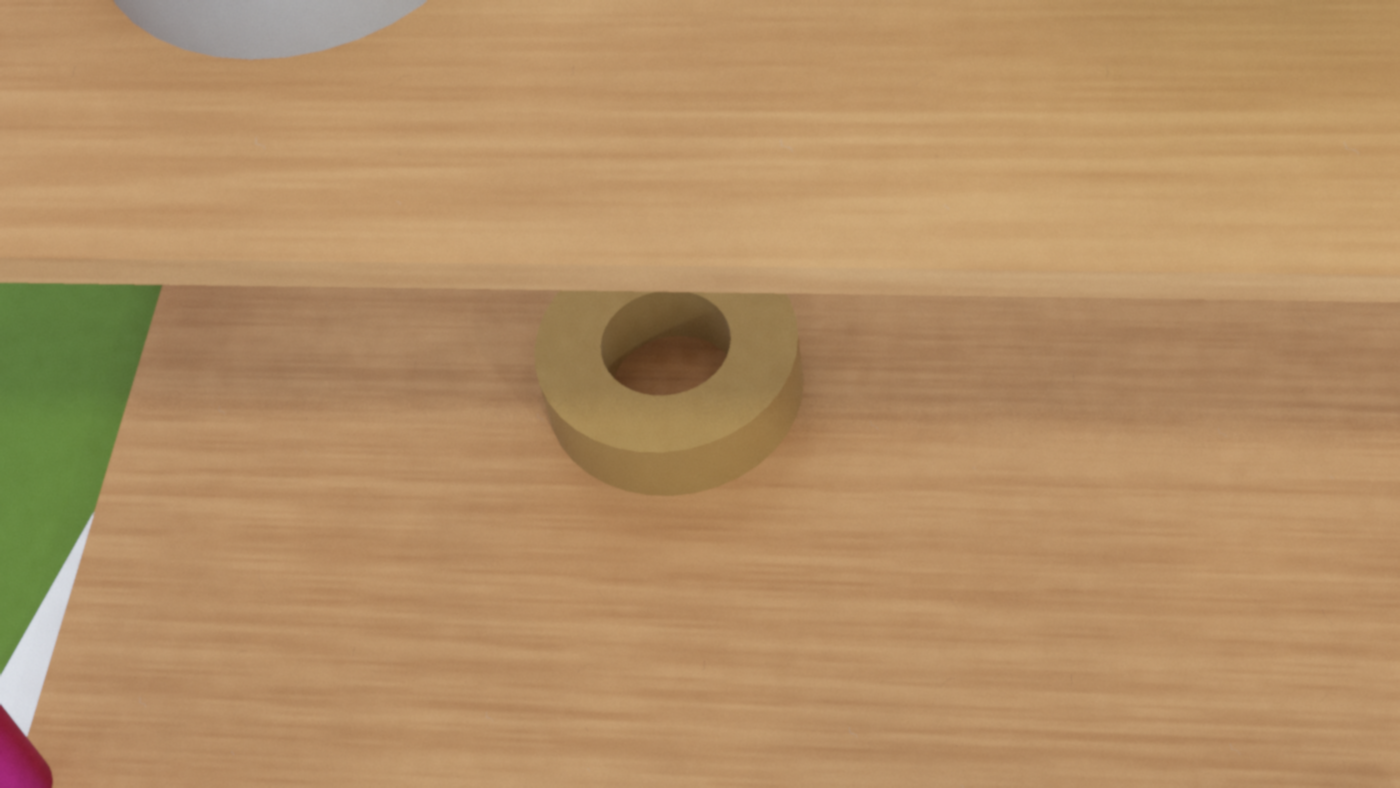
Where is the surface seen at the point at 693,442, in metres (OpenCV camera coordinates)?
(-0.002, 0.011, 0.526)

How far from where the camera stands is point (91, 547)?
0.551 m

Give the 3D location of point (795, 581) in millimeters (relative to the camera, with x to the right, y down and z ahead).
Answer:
(22, 44, 524)

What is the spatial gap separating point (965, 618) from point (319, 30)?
225 millimetres

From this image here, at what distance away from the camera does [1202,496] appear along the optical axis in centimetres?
52.5

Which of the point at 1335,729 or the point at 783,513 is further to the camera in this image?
the point at 783,513

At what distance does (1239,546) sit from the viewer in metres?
0.516

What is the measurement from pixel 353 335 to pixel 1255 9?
29.7 centimetres

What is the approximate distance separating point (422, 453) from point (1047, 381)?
0.511 ft

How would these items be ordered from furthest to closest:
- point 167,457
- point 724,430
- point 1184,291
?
point 167,457
point 724,430
point 1184,291

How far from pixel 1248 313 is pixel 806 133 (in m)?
0.245

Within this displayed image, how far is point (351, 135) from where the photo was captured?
13.81 inches

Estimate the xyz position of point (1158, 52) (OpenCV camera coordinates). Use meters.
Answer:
(0.070, -0.052, 0.343)

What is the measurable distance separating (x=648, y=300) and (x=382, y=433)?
7.5cm

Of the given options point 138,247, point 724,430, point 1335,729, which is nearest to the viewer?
point 138,247

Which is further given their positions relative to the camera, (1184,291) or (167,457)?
(167,457)

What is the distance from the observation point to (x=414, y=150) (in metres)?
0.348

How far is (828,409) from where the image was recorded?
0.551 meters

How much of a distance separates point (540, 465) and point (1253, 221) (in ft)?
0.857

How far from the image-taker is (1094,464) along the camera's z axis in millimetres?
533

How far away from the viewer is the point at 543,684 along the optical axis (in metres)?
0.515

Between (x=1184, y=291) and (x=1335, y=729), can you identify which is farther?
(x=1335, y=729)

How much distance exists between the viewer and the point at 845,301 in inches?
22.43
